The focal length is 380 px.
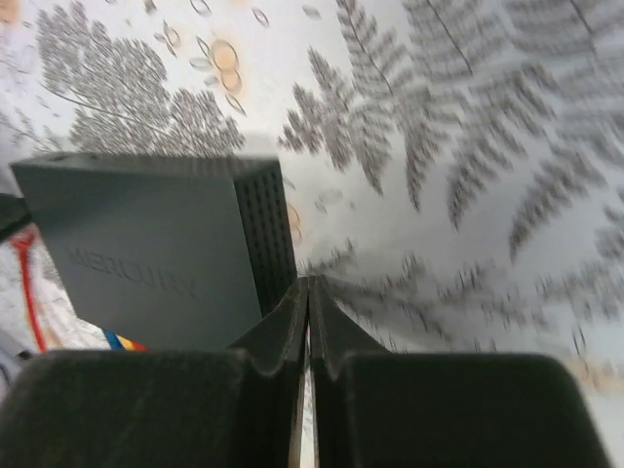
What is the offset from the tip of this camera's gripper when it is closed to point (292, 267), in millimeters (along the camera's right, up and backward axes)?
(-7, 7, -5)

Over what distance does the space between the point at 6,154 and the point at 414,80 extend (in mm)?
275

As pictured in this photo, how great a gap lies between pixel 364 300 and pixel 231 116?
85 millimetres

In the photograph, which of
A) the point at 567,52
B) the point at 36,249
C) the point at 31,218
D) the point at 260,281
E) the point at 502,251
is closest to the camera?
the point at 567,52

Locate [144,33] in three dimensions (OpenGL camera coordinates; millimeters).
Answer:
(-64, 79, -146)

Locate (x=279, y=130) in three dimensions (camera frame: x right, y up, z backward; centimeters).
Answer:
(-1.1, 3.8, -13.3)

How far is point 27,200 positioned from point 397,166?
0.198m

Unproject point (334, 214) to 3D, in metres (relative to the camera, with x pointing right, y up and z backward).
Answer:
(0.008, 0.009, -0.136)

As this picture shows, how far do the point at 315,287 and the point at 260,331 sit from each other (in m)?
0.042

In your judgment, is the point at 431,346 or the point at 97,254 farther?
the point at 97,254

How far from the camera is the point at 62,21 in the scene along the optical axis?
166 millimetres

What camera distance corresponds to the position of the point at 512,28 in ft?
0.288

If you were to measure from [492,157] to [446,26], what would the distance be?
35 mm

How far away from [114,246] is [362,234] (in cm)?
11.5

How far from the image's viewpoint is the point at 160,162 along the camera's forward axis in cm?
15.5

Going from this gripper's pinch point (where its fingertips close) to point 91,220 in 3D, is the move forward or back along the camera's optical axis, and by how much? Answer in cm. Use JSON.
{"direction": "forward", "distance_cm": 2.7}

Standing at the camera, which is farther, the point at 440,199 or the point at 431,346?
the point at 431,346

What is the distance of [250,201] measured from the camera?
0.127 metres

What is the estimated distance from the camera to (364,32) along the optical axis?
10.5 centimetres

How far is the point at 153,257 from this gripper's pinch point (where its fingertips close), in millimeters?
67

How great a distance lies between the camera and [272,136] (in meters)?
0.135

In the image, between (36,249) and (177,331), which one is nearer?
(177,331)

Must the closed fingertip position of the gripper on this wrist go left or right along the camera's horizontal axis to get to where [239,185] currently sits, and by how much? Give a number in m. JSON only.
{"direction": "left", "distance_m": 0.022}

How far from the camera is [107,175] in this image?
0.506 feet

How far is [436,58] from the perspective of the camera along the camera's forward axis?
0.324 feet

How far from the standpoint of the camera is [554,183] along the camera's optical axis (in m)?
0.097

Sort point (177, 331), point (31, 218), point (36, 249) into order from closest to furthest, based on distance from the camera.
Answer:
point (177, 331) → point (31, 218) → point (36, 249)
